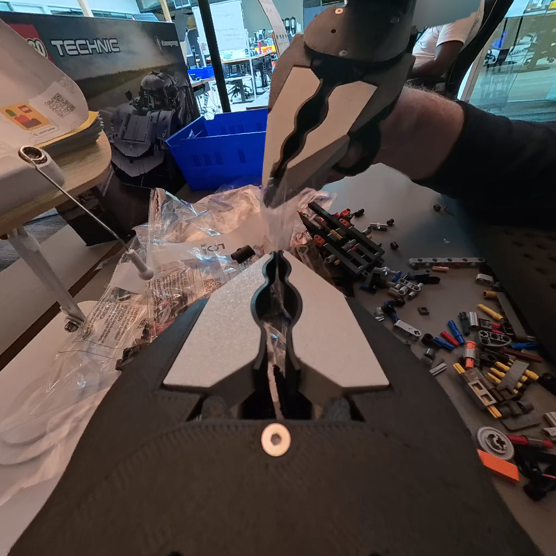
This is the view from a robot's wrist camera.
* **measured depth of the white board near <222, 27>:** 416.1 centimetres.
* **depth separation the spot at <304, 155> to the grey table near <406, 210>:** 22.4 centimetres.
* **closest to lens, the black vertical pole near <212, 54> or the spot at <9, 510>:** The spot at <9, 510>.
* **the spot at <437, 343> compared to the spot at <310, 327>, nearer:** The spot at <310, 327>.
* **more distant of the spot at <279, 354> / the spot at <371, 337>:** The spot at <279, 354>.
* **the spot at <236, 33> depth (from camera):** 421.5 centimetres.
